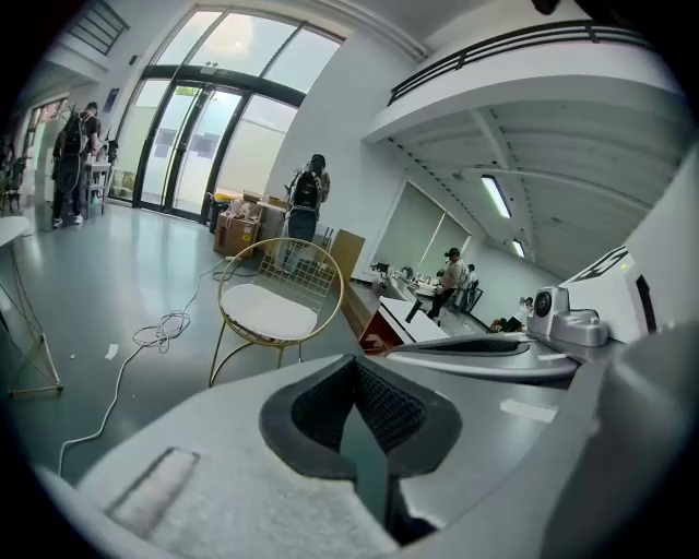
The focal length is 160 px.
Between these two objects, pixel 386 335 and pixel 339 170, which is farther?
pixel 339 170

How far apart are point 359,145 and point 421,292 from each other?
145.20 inches

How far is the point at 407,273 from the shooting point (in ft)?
13.769

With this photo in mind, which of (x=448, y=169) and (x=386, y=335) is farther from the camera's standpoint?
(x=448, y=169)

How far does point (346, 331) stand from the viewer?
1459 millimetres

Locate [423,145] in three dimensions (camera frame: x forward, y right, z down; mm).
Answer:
(2155, 1171, -2150)

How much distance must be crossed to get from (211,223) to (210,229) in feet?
0.381

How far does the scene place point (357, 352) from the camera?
126.1 cm

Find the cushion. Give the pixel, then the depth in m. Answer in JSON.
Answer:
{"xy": [269, 310], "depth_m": 0.629}

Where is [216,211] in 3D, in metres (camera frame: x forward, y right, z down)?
(1.951, -1.990, -0.975)

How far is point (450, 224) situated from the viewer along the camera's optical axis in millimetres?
4072

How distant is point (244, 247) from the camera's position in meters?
1.826

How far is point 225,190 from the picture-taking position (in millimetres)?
2177

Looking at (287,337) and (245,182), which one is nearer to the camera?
(287,337)

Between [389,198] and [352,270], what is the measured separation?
163.0cm

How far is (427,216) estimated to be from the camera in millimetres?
3678

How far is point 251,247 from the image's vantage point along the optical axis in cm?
72.3

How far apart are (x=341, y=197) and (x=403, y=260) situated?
219.6 cm
